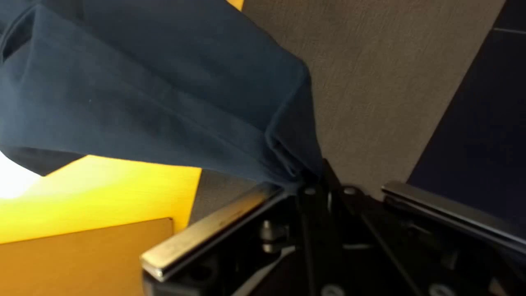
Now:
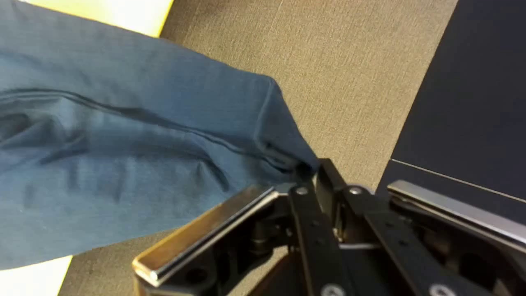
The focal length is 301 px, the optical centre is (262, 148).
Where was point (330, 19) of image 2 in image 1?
out of view
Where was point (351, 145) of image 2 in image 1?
[444, 17]
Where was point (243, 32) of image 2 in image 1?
out of view
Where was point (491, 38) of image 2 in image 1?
out of view
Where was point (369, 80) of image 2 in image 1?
out of view
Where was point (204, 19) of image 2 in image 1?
out of view
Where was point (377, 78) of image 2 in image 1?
out of view
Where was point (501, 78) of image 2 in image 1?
out of view
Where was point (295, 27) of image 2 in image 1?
out of view
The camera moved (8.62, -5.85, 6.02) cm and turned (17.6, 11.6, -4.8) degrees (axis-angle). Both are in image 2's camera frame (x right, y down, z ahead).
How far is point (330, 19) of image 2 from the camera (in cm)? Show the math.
Match in image 1: out of view, so can't triangulate
Depth ≈ 135.7 cm
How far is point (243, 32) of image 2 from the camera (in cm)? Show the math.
Match in image 1: out of view, so can't triangulate
Depth ≈ 122.7 cm
